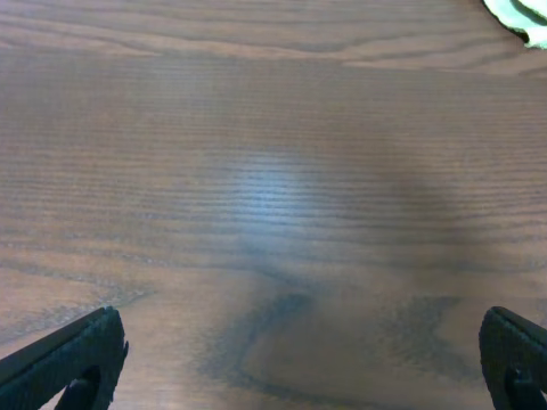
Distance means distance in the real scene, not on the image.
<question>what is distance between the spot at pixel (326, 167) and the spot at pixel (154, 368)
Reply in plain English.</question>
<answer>Somewhere around 14.3 centimetres.</answer>
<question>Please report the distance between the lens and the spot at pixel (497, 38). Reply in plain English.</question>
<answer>It's roughly 30.1 centimetres from the lens.</answer>
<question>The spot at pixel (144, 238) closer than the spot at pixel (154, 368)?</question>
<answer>No</answer>
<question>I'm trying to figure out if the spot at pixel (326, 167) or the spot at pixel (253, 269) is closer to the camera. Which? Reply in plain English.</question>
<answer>I'd say the spot at pixel (253, 269).</answer>
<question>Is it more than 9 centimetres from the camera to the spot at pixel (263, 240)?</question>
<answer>Yes</answer>
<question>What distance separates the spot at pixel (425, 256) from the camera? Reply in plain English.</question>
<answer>The spot at pixel (425, 256) sits about 20.0 centimetres away.</answer>
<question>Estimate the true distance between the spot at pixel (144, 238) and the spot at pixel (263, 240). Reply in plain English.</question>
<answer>About 6.5 centimetres apart.</answer>
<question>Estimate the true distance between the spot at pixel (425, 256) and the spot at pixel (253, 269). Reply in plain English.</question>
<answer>Looks like 9.5 centimetres.</answer>
